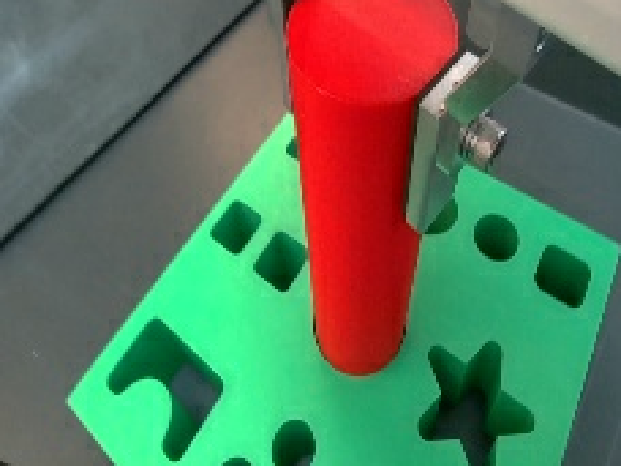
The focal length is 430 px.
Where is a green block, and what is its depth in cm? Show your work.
Location: (232, 371)
Edges: (132, 314), (567, 438)
Span in the image = sqrt((567 - 132)^2 + (438 - 314)^2) = 452 px
Actual span ≈ 24.2 cm
Depth = focal length * actual span / span in the image = 430 * 24.2 / 452 = 23.0 cm
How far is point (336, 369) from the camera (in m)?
0.226
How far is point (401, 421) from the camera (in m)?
0.211
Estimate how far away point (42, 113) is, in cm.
37.2
